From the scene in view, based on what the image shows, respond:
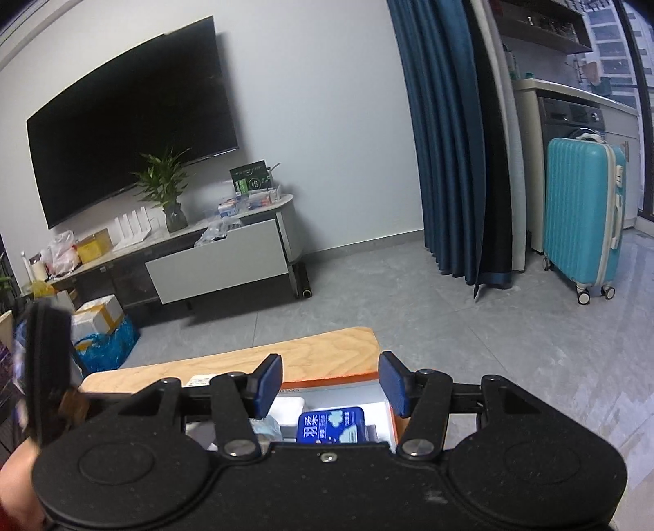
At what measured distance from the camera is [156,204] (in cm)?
134.0

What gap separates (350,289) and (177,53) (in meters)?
1.43

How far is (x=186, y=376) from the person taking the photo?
0.41 meters

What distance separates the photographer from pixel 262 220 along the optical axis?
1.19 metres

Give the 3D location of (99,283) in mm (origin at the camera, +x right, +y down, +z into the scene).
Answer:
(-1127, -22, 1184)

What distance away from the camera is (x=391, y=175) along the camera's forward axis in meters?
1.46

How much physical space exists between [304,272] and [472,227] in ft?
2.73

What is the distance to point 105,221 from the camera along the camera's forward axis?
4.373 feet

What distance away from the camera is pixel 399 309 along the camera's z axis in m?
1.13

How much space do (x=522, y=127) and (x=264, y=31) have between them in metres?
1.30

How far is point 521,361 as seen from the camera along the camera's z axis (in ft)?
2.44

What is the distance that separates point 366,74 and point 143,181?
115.6 centimetres

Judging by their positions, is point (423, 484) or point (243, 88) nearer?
point (423, 484)

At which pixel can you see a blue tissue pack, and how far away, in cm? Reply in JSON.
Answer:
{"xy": [331, 425], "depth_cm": 22.3}

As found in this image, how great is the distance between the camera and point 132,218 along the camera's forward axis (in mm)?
1330

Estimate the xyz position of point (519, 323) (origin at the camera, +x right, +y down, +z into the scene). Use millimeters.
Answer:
(643, 121, 887)

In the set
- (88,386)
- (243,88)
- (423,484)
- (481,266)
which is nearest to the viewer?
(423,484)

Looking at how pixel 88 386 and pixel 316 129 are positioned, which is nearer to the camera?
pixel 88 386
